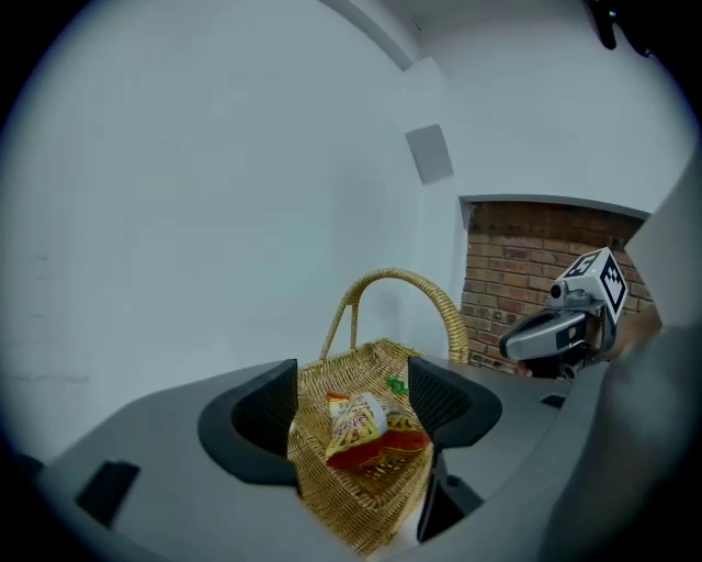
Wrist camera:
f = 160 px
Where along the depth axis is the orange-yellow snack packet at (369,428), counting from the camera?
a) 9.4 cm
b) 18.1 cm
a)
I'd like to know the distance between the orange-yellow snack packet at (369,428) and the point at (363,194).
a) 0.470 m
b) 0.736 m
a)
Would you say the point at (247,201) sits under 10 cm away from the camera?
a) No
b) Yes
a)
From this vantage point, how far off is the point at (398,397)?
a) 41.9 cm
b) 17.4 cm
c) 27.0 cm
b)
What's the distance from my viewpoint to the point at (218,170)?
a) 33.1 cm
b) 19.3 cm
b)
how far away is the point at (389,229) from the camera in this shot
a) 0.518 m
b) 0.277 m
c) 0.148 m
a)
